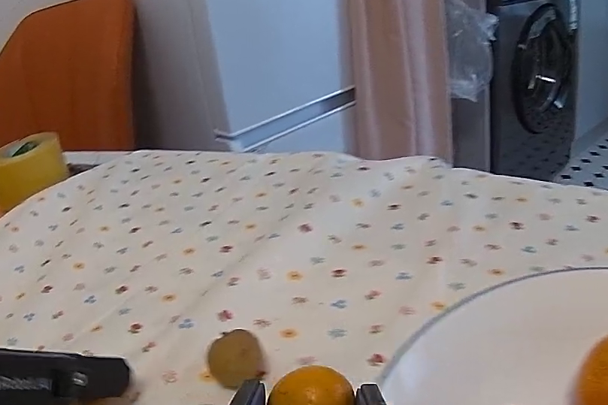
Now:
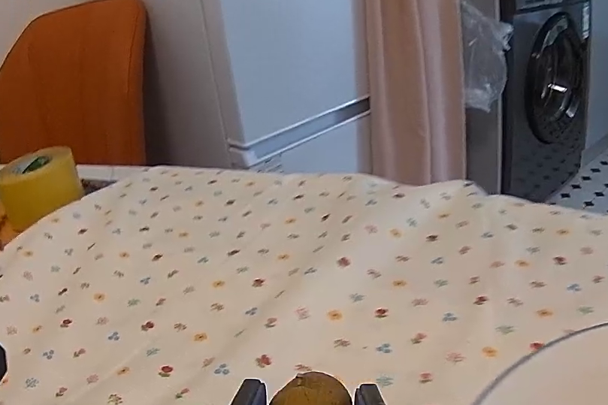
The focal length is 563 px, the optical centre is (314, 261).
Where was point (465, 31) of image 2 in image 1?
[450, 22]
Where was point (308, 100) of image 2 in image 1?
[293, 90]
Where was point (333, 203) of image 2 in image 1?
[301, 177]
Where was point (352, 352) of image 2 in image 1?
[308, 308]
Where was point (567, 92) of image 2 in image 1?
[555, 82]
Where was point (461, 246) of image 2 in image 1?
[421, 213]
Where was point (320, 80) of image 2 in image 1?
[305, 71]
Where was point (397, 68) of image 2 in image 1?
[381, 58]
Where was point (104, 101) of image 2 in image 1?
[94, 95]
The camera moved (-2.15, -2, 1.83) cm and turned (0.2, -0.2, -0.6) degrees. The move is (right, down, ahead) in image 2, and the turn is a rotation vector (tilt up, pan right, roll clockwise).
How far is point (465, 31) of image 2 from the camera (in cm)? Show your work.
In image 1: (450, 22)
Lens distortion: too large to triangulate
Estimated depth ≈ 124.1 cm
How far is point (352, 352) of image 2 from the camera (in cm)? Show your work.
In image 1: (308, 308)
Lens distortion: small
Without the rotation = (308, 308) rotated by (-0.2, 0.2, 0.6) degrees = (309, 310)
Parallax in x = 309 − 352 = -43 px
Pixels from centre = 309 − 314 = -5 px
Depth = (focal length × move right − pixels from centre × move ahead) / parallax = (563 × (-2.15) − (-5) × 1.83) / (-43) = (-1210.45 − (-9.15)) / (-43) = -1201.3 / (-43) = 27.9 cm
